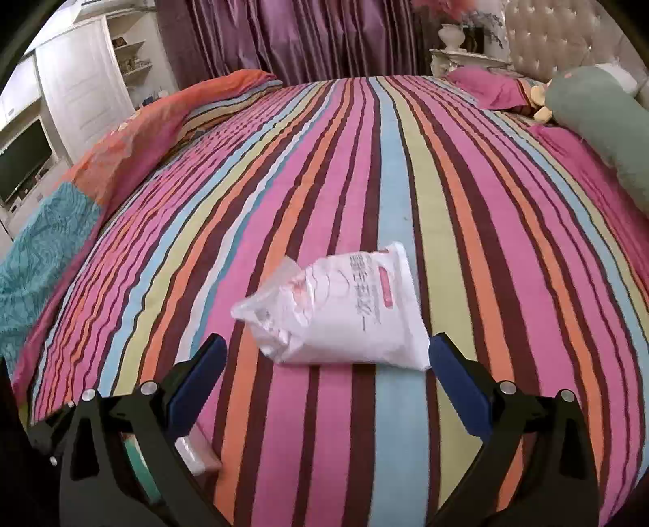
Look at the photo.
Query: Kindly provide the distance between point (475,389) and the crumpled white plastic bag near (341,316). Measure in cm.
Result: 8.4 cm.
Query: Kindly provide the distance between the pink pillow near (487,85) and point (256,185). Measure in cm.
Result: 72.3 cm.
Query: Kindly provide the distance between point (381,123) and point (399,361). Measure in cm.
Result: 41.8 cm.
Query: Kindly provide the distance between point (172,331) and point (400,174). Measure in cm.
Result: 29.1 cm.
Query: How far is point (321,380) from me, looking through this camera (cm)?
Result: 14.3 cm.
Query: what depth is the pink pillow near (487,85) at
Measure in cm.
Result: 47.5 cm.
